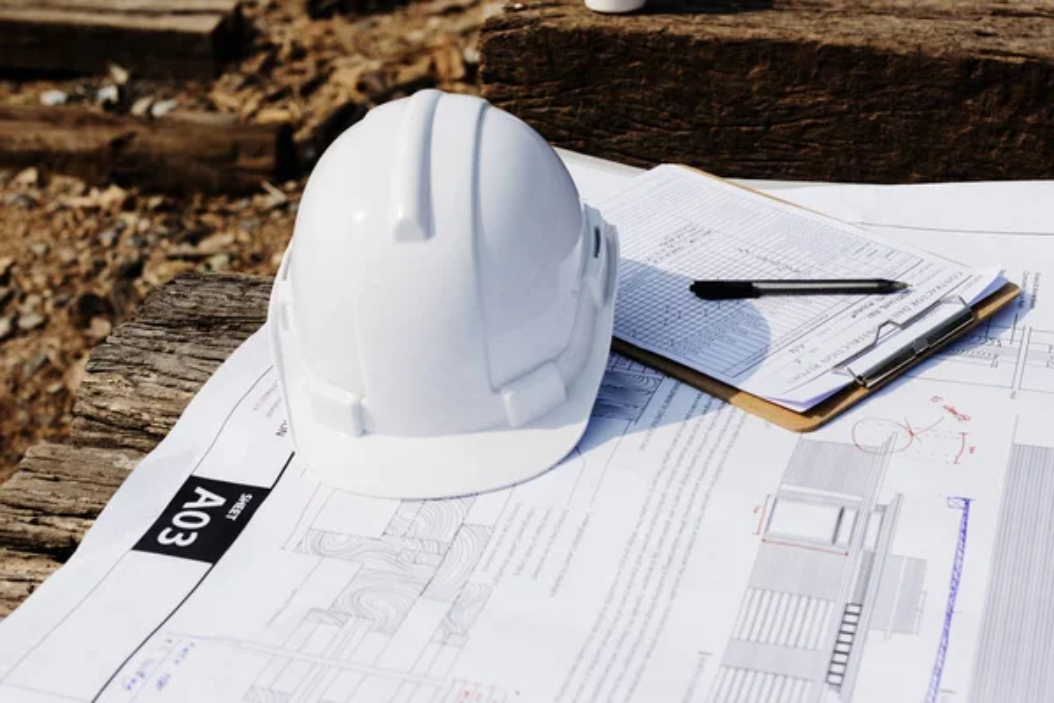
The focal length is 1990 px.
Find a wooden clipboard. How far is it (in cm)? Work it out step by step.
Pixel: (830, 403)
Opposite edges: (612, 350), (1016, 297)
Span in pixels = sqrt((1016 - 612)^2 + (350 - 297)^2) = 407 px
True span ≈ 26.0 cm
Depth = focal length * true span / span in pixels = 1990 * 26.0 / 407 = 127.1 cm
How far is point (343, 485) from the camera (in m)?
1.227
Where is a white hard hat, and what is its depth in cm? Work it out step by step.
Pixel: (441, 304)
Opposite edges: (420, 494), (466, 97)
Span in pixels = sqrt((466 - 420)^2 + (494 - 97)^2) = 400 px
True span ≈ 24.3 cm
Depth = focal length * true span / span in pixels = 1990 * 24.3 / 400 = 120.9 cm
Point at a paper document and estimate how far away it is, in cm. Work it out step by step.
Pixel: (761, 250)
Opposite edges: (624, 257), (993, 289)
Span in pixels = sqrt((993 - 624)^2 + (289 - 257)^2) = 370 px
True span ≈ 25.6 cm
Depth = focal length * true span / span in pixels = 1990 * 25.6 / 370 = 137.7 cm
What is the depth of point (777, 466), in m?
1.225
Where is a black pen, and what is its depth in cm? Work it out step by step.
Pixel: (794, 287)
Opposite edges: (693, 290), (907, 285)
Span in pixels = sqrt((907 - 693)^2 + (290 - 285)^2) = 214 px
True span ≈ 14.6 cm
Depth = focal length * true span / span in pixels = 1990 * 14.6 / 214 = 135.8 cm
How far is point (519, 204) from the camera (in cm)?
119.9
